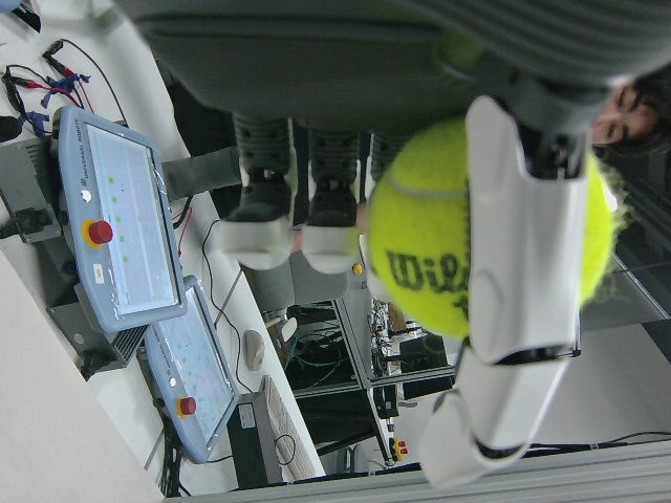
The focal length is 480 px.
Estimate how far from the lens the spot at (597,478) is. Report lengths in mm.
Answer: About 550 millimeters.
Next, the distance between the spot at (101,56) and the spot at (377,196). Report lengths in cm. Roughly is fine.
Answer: About 95 centimeters.
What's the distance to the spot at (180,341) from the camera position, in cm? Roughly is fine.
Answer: About 89 centimeters.
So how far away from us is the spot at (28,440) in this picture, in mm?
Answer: About 483 millimeters.
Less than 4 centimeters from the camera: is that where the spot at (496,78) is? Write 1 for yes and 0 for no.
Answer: 0
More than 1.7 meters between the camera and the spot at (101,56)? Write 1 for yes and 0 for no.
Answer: 0
